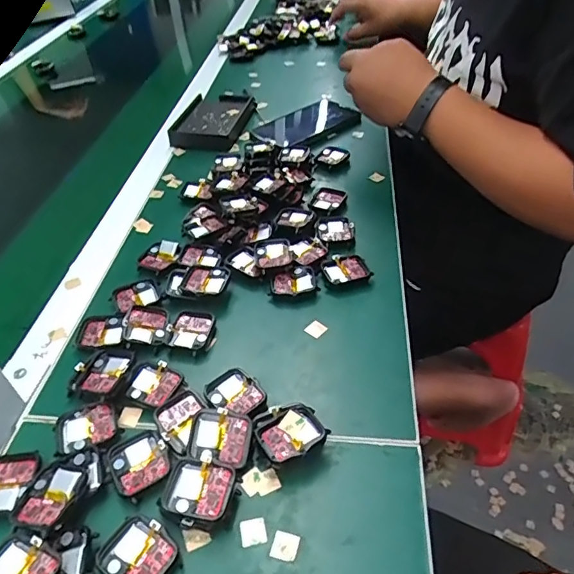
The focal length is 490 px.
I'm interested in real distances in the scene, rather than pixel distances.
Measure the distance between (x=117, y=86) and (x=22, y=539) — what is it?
180.4 cm

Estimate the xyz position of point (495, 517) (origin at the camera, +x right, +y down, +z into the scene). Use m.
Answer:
(0.430, 0.477, 1.013)

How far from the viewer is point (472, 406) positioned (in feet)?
2.971

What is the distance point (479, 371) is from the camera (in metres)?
0.917

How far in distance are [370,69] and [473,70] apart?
120 millimetres

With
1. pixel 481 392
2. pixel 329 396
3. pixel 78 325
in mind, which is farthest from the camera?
pixel 481 392

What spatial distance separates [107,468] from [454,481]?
936 millimetres

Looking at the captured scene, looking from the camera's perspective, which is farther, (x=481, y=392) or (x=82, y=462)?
(x=481, y=392)

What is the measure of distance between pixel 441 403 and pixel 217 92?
67.4cm

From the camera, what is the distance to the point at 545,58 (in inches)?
17.44

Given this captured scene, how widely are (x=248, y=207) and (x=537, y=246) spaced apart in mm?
358

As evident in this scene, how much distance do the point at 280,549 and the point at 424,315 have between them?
544mm

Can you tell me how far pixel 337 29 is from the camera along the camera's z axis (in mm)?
984

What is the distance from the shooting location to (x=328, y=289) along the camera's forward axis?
1.515 feet

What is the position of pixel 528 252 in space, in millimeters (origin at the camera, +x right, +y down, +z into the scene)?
(305, -43, 619)

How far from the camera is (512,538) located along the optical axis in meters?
0.987

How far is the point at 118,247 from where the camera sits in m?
0.525

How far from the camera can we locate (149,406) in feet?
1.234

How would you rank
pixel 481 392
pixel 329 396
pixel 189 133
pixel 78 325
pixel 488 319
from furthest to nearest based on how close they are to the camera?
pixel 481 392 > pixel 488 319 > pixel 189 133 > pixel 78 325 > pixel 329 396

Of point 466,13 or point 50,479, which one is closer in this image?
point 50,479

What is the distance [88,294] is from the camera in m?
0.472

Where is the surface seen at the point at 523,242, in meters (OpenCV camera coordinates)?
(0.288, -0.054, 0.597)

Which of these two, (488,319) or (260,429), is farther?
(488,319)
